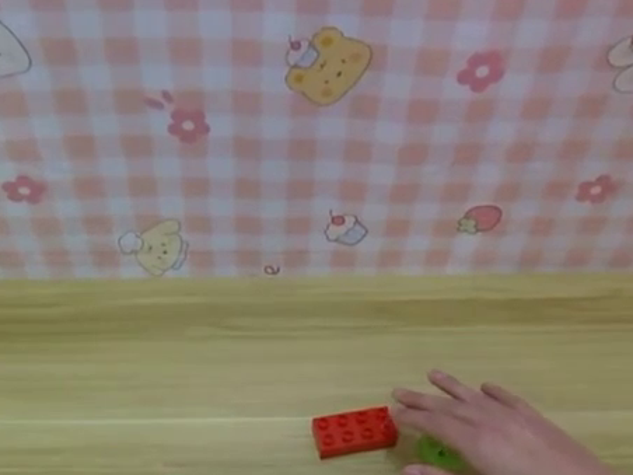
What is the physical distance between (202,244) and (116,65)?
207 millimetres

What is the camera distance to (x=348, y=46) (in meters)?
0.54

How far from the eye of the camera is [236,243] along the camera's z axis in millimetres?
672

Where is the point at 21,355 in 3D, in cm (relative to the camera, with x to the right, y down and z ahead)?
(-26.2, 11.7, 60.4)

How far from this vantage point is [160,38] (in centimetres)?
52.9

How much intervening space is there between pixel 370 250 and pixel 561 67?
0.24 metres

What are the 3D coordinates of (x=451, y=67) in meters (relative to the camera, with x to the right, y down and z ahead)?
(0.102, -0.143, 0.546)

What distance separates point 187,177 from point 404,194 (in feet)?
0.64

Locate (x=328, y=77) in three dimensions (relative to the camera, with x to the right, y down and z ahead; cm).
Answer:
(0.9, -13.8, 55.4)

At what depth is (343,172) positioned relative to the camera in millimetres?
617

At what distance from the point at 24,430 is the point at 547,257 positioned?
51.5cm

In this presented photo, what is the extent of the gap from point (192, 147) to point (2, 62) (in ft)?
0.53

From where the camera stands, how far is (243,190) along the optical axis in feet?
2.07

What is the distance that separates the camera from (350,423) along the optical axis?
55.9 cm

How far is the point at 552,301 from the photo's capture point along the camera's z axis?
682 millimetres

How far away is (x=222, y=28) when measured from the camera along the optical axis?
526mm

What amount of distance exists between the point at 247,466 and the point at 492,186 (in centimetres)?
34.3

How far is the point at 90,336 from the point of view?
624 mm
